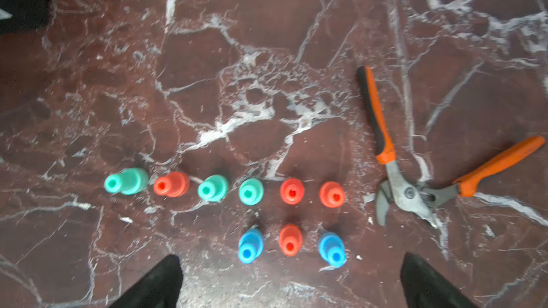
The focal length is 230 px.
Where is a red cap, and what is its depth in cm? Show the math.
Pixel: (171, 185)
Opposite edges: (171, 172), (171, 197)
Span in pixels = 197 - 172 = 25 px
True span ≈ 2.5 cm
Distance = focal length * true span / span in pixels = 230 * 2.5 / 25 = 23.0 cm
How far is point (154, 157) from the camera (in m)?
0.27
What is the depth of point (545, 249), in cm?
26.0
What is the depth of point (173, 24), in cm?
29.0
